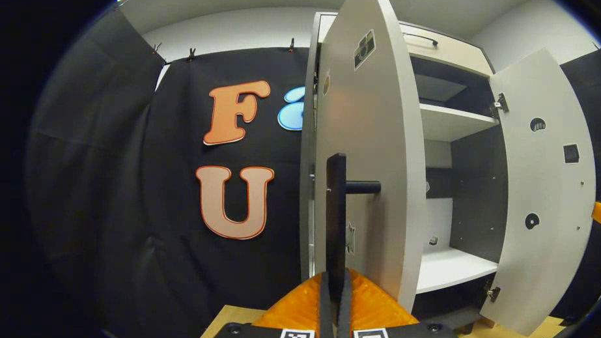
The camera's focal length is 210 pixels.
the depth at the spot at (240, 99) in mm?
317
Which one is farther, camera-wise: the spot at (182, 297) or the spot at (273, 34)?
spot at (273, 34)
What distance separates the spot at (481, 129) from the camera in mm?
173
